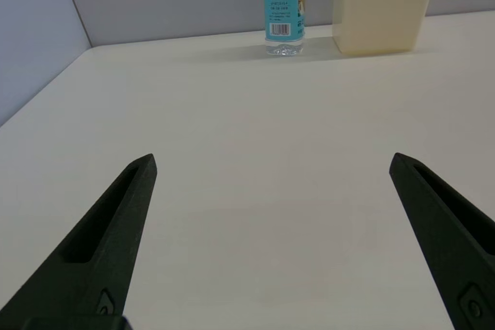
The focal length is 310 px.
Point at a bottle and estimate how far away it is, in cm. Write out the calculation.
Pixel: (286, 39)
Opposite edges: (265, 27), (304, 27)
Size in pixels = 304 - 265 = 39 px
True size ≈ 5.6 cm
Depth = focal length · true size / size in pixels = 310 · 5.6 / 39 = 44.5 cm
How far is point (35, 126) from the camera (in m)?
0.382
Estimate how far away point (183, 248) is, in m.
0.225
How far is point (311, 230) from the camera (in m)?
0.228
